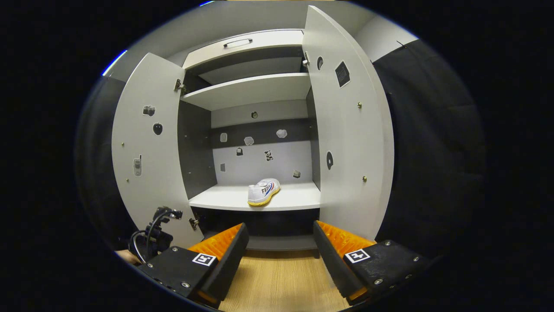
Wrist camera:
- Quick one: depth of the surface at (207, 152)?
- Somewhere near 63.0 centimetres.
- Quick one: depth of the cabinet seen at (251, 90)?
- Somewhere near 48.3 centimetres.
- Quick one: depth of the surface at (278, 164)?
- Somewhere near 69.1 centimetres.
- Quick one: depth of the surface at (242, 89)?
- Somewhere near 46.3 centimetres.
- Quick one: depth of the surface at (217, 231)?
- Somewhere near 50.7 centimetres.
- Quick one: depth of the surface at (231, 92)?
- Somewhere near 47.7 centimetres.
